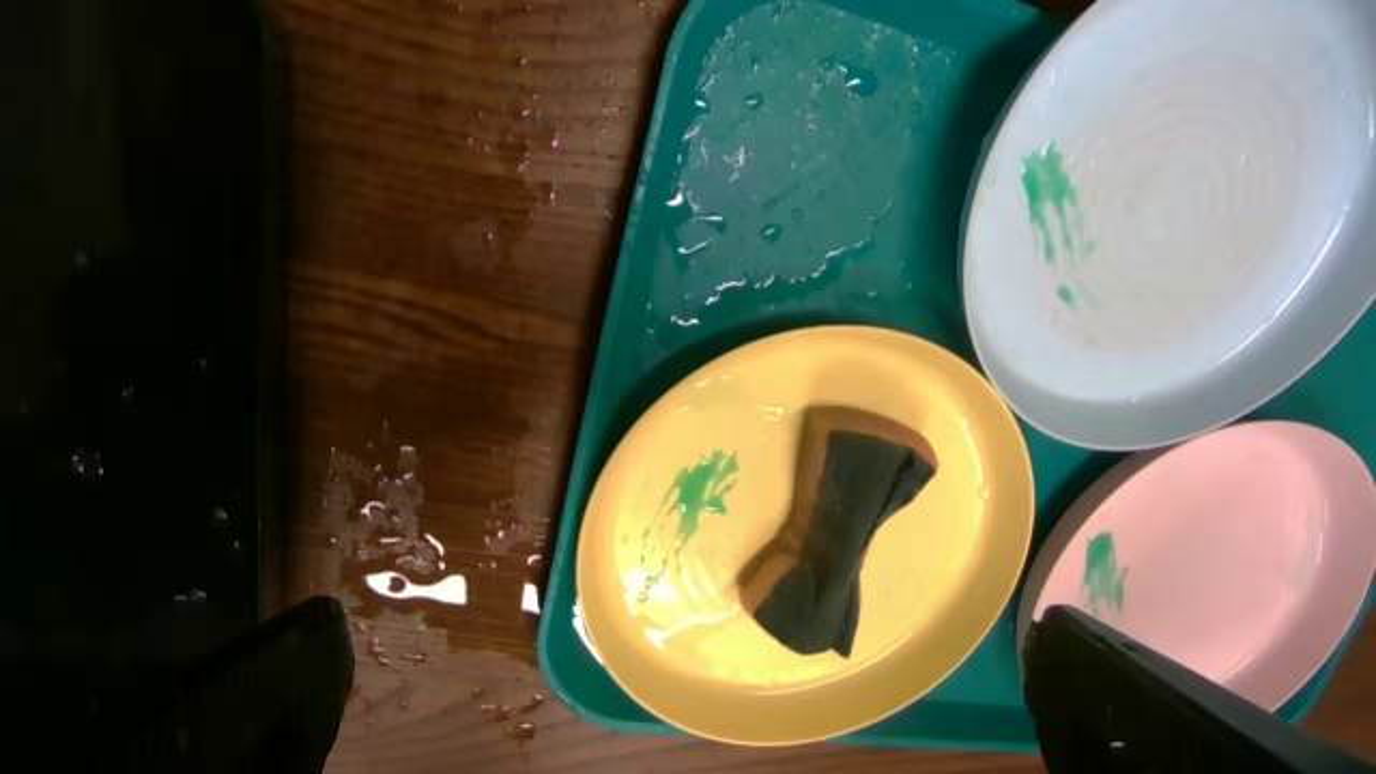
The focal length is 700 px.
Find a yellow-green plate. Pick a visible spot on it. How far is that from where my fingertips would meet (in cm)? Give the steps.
Where the fingertips would meet: at (683, 636), depth: about 9.5 cm
Yellow-green plate: at (684, 514), depth: about 27.8 cm
Forward = object depth - fingertip depth = 27.8 - 9.5 = 18.3 cm
Right of the fingertips: about -0.1 cm
Down from the fingertips: about 1.6 cm
Distance = sqrt(forward^2 + right^2 + down^2) = sqrt(18.3^2 + (-0.1)^2 + 1.6^2) = 18.4 cm
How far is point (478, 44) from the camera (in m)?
0.218
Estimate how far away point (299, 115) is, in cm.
21.5
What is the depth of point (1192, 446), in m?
0.303
